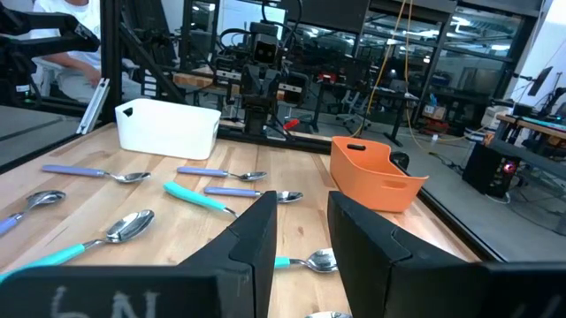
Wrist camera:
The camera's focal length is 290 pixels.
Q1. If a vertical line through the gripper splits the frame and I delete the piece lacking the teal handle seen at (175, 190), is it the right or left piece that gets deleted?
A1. right

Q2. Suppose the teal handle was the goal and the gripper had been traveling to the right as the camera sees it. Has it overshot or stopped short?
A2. overshot

